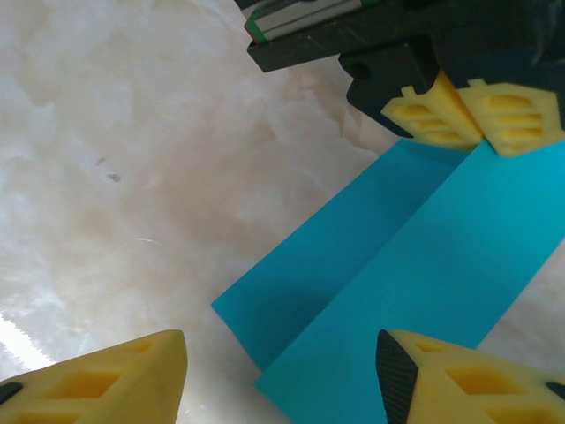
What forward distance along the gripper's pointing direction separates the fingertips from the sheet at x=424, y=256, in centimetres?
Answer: 3.1 cm or so.
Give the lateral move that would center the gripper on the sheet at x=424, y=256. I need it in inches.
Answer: 1.9 in right, roughly.
